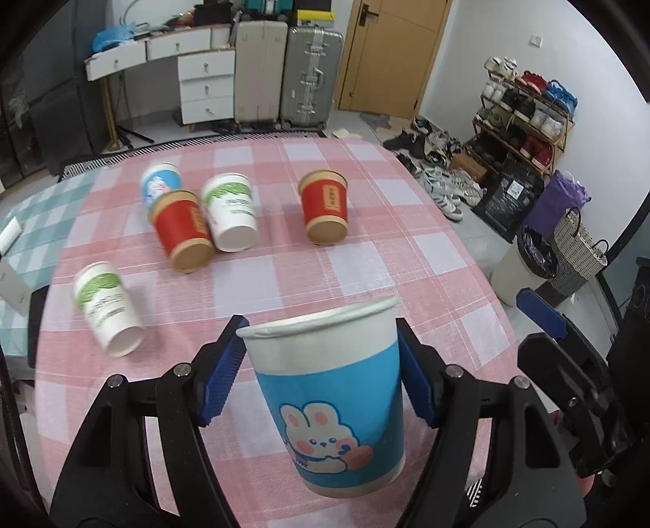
The bunny cup located at (x=333, y=406) lies at roughly 6.9 cm from the camera.
From the lens, the spot at pixel (x=399, y=104) is about 215.0 cm away.
The picture puts the spot at pixel (x=354, y=337) at a depth of 7.4 cm.
Of the two, the spot at pixel (x=427, y=304) and the spot at pixel (x=502, y=140), the farther is the spot at pixel (x=502, y=140).
The spot at pixel (x=139, y=175) is at a depth of 38.4 cm.
In the real scene, the spot at pixel (x=503, y=321) and the spot at pixel (x=299, y=204) are separated by 37.6 cm, point to point.
The spot at pixel (x=503, y=321) is at a depth of 30.0 cm.
As far as I can tell, the spot at pixel (x=299, y=204) is 38.5 cm from the camera.
